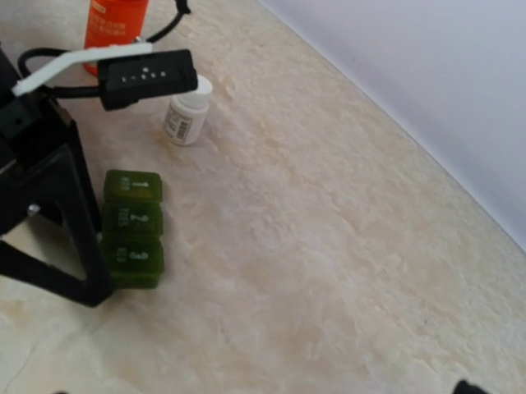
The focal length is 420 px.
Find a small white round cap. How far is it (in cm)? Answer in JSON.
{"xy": [196, 100], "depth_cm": 34.0}
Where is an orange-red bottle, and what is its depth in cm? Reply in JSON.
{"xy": [116, 20], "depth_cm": 34.8}
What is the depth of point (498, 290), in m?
0.42
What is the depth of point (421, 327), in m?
0.35
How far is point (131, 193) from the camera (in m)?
0.29
